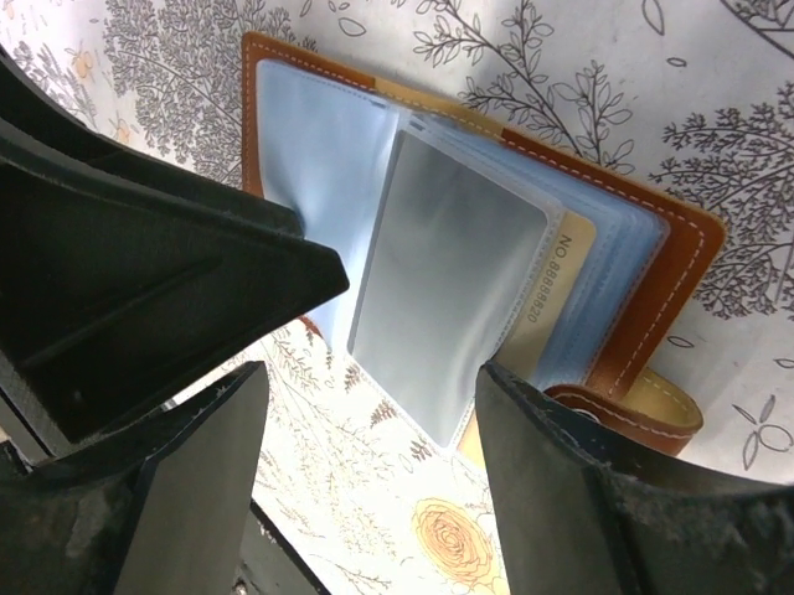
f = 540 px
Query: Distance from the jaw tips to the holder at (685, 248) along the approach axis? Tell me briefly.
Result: Approx. 0.2 inches.
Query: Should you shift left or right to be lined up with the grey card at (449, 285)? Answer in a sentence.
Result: I'm going with right.
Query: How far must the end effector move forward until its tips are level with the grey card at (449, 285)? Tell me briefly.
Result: Roughly 0.8 inches ahead of the tips.
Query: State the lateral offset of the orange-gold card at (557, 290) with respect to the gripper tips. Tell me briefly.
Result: About 1.8 inches right.
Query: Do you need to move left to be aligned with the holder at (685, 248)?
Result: No.
